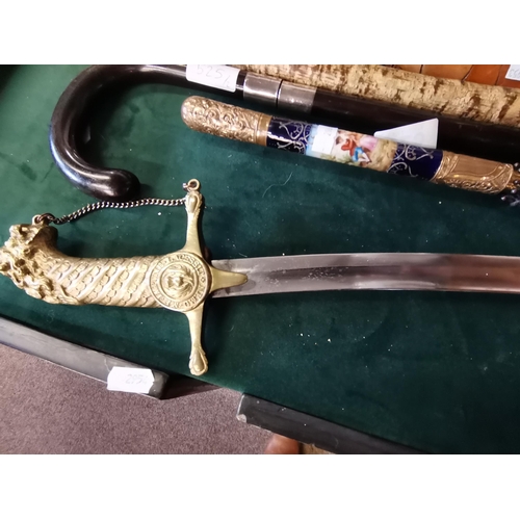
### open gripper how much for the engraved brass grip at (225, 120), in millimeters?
approximately 23 millimeters

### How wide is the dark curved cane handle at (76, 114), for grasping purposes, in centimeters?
approximately 9.7 centimeters

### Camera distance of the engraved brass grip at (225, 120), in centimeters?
approximately 43.0 centimeters

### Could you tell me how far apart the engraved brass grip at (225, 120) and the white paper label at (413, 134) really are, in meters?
approximately 0.135 meters

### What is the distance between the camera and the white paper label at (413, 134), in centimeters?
approximately 42.2 centimeters

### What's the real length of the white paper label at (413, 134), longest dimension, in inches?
approximately 1.8 inches

